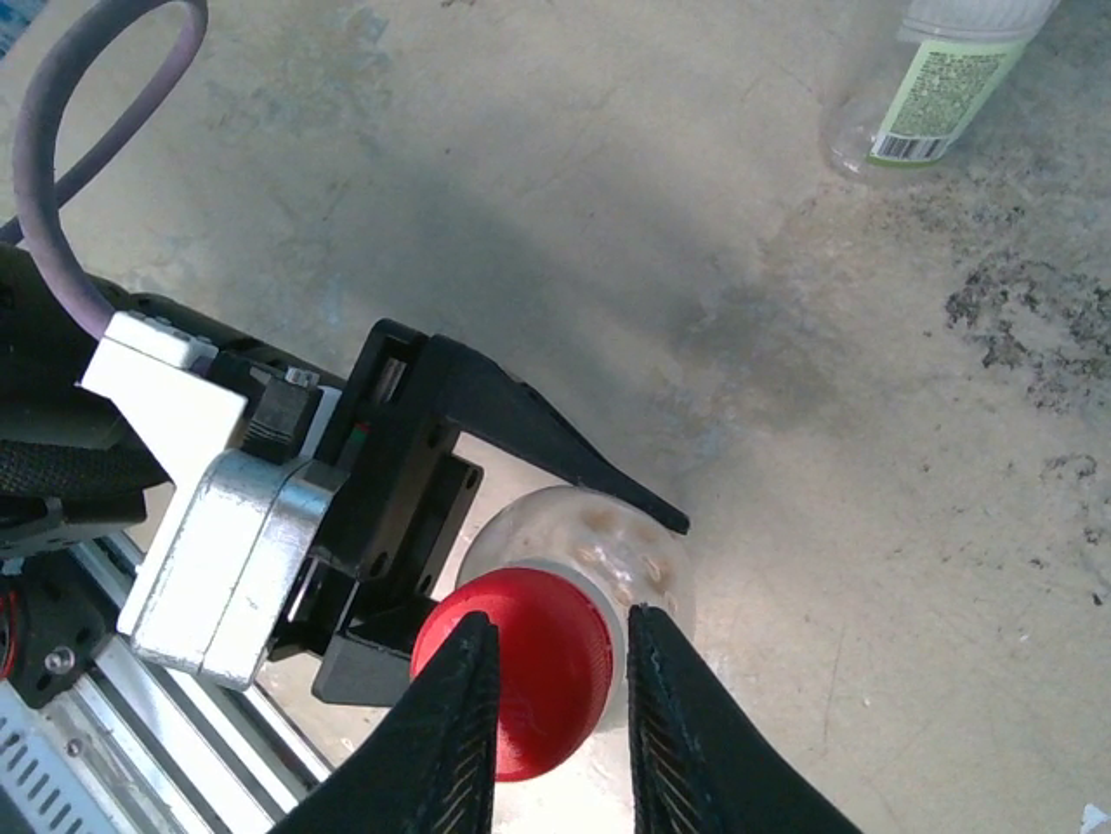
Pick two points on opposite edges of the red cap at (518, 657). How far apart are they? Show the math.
Actual size ≈ 3.0 cm
Opposite edges: (462, 587), (583, 739)
Apparent size = sqrt((583 - 462)^2 + (739 - 587)^2) = 194 px
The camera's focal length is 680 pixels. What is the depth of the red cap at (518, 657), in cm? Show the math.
Distance from the camera = focal length * actual size / apparent size = 680 * 3.0 / 194 = 10.5 cm
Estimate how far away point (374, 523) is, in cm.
19.3
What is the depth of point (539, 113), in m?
0.38
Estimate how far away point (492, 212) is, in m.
0.38
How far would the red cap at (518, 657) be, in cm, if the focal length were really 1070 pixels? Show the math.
Distance from the camera = focal length * actual size / apparent size = 1070 * 3.0 / 194 = 16.5 cm
